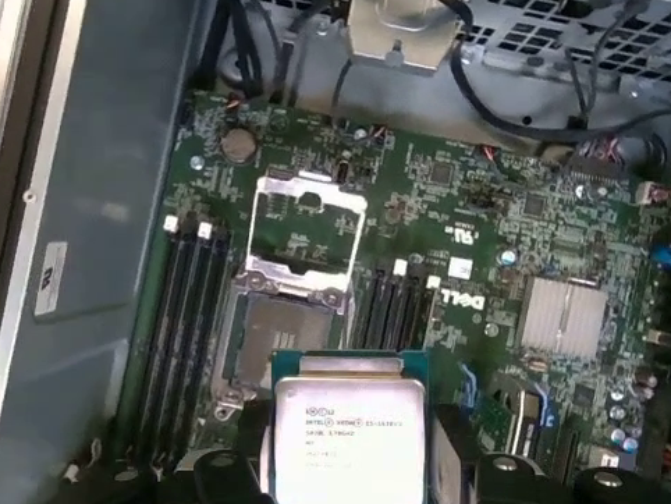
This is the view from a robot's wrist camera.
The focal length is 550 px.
camera to the surface at (110, 170) distance pls
(A) 24.9 centimetres
(B) 45.9 centimetres
(A) 24.9 centimetres
camera to the surface at (192, 22) distance pls
(A) 32.8 centimetres
(B) 71.1 centimetres
(C) 15.1 centimetres
(D) 7.0 centimetres
(A) 32.8 centimetres
camera to the surface at (405, 141) distance pls
(A) 33.3 centimetres
(B) 17.1 centimetres
(A) 33.3 centimetres
camera to the surface at (237, 123) distance pls
(A) 33.2 centimetres
(B) 11.7 centimetres
(C) 19.7 centimetres
(A) 33.2 centimetres
camera to the surface at (515, 283) distance pls
(A) 5.3 centimetres
(B) 18.1 centimetres
(C) 33.3 centimetres
(D) 9.8 centimetres
(C) 33.3 centimetres
camera to the surface at (222, 493) distance pls
(A) 9.5 centimetres
(B) 5.1 centimetres
(C) 2.7 centimetres
(D) 1.4 centimetres
(A) 9.5 centimetres
Distance of the surface at (405, 141) relative to the surface at (350, 316)?
(A) 16.4 centimetres
(B) 24.4 centimetres
(C) 11.0 centimetres
(D) 36.4 centimetres
(C) 11.0 centimetres
Along the viewing direction, how far away is the surface at (350, 316)?
(A) 55.8 centimetres
(B) 32.8 centimetres
(B) 32.8 centimetres
